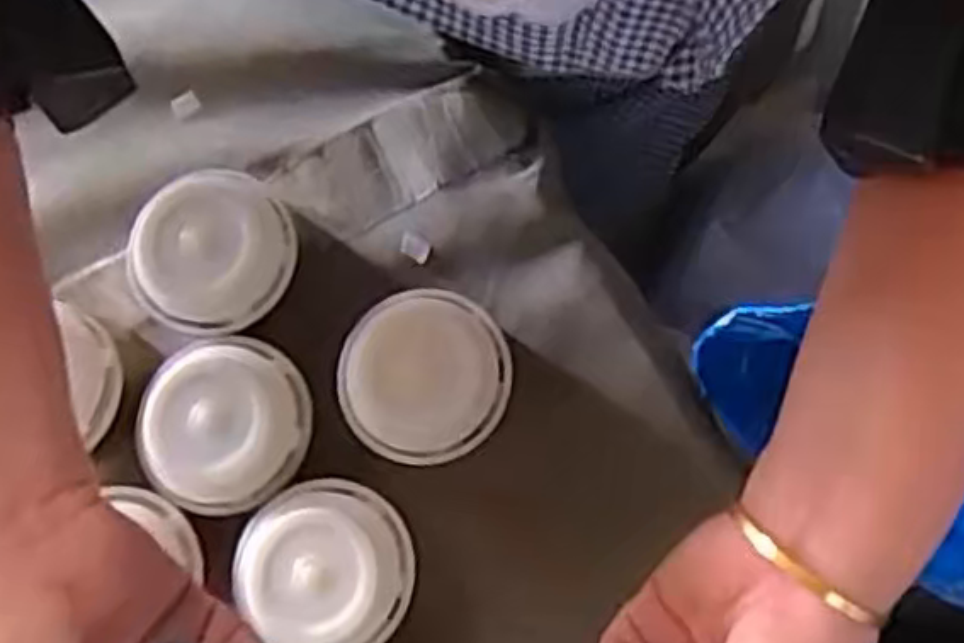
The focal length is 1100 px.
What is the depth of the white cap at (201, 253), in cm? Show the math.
Opposite edges: (124, 253), (298, 253)
Physical size ~ 7.0 cm
Apparent size = 298 - 124 = 174 px
Depth = focal length * physical size / apparent size = 1100 * 7.0 / 174 = 44.3 cm
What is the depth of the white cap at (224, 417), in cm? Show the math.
Opposite edges: (227, 338), (227, 518)
Physical size ~ 6.9 cm
Apparent size = 518 - 338 = 180 px
Depth = focal length * physical size / apparent size = 1100 * 6.9 / 180 = 42.2 cm
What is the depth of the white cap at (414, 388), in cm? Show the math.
Opposite edges: (424, 288), (424, 467)
Physical size ~ 6.9 cm
Apparent size = 467 - 288 = 179 px
Depth = focal length * physical size / apparent size = 1100 * 6.9 / 179 = 42.4 cm
